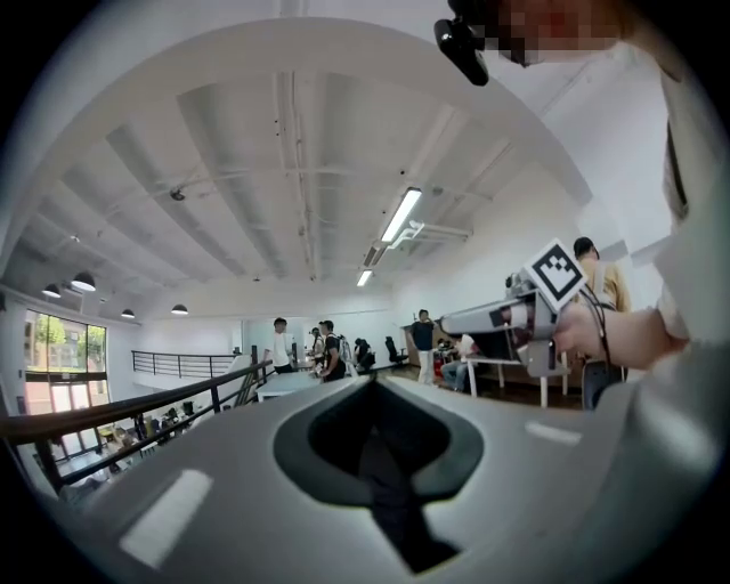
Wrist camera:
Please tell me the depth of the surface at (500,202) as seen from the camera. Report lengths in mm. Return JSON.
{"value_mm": 2224}
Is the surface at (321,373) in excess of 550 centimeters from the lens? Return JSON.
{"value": false}
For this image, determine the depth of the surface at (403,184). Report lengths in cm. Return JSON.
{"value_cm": 225}
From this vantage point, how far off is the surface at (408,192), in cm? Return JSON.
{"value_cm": 198}
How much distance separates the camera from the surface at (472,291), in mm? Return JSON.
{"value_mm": 3068}
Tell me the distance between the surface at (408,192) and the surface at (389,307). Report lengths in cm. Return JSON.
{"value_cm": 470}
